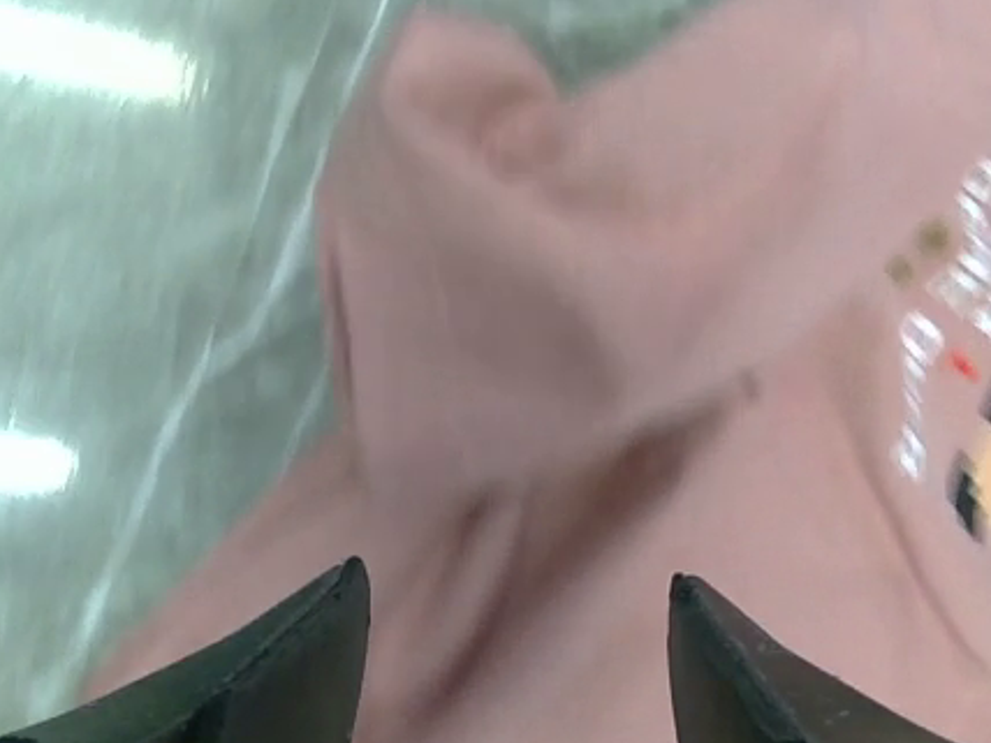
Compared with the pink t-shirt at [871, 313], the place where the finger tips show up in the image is lower.
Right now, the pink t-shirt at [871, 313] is 19.9 cm from the gripper tips.
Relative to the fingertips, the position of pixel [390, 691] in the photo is lower.
